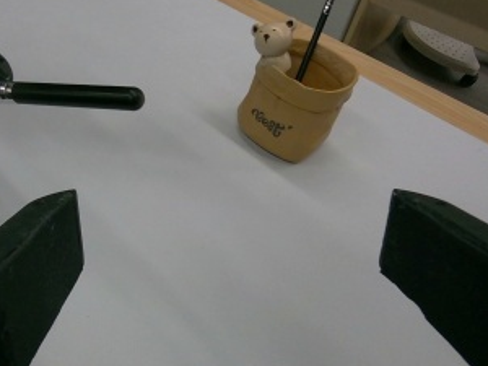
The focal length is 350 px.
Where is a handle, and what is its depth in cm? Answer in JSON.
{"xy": [83, 96], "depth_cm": 18.0}
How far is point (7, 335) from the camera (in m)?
0.06
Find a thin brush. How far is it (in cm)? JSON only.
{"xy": [326, 12], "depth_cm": 28.7}
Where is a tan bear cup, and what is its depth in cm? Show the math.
Location: (290, 109)
Edges: (266, 148), (323, 46)
Size in pixels = sqrt((323 - 266)^2 + (148 - 46)^2) = 117 px
Physical size ≈ 9.8 cm
Depth = focal length * physical size / size in pixels = 350 * 9.8 / 117 = 29.3 cm
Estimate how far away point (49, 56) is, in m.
0.38
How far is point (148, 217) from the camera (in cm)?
26.0
